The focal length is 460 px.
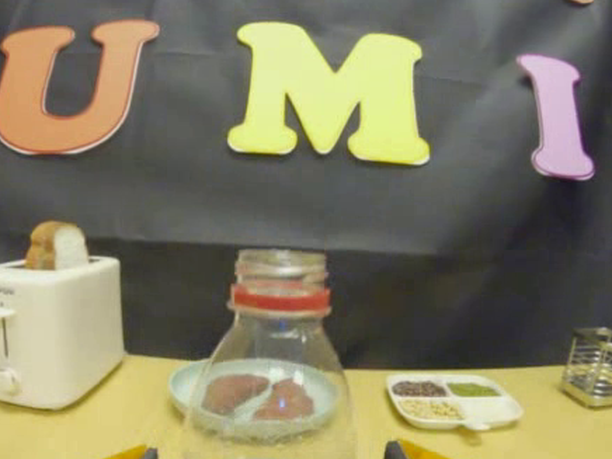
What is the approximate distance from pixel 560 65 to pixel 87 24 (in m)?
0.962

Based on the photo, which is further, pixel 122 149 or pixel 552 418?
pixel 122 149

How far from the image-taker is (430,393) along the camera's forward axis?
21.07 inches

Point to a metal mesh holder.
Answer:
(600, 365)

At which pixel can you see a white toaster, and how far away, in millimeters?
[45, 330], 386 millimeters

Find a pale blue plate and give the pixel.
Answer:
(188,378)

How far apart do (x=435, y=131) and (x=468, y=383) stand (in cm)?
48.7

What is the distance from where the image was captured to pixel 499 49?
2.685 feet

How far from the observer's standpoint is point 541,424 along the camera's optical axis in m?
0.452

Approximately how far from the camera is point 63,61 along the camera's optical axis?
0.718 meters

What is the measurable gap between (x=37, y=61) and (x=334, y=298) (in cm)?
74.2

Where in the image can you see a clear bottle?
(265, 456)

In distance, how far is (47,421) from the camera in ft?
1.274

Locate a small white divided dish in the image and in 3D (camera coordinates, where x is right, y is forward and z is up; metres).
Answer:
(452, 400), at (0.186, 0.513, -0.237)

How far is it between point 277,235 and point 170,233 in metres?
0.169

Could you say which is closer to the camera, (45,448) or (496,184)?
(45,448)

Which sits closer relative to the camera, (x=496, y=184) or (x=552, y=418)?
(x=552, y=418)

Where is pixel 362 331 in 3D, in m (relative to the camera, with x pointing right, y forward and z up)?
(0.095, 0.730, -0.190)

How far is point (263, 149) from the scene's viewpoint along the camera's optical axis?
74.0 cm

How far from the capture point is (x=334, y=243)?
0.736 m

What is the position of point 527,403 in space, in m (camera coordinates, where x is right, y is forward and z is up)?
(0.303, 0.525, -0.256)

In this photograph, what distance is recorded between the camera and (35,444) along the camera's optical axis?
339 mm
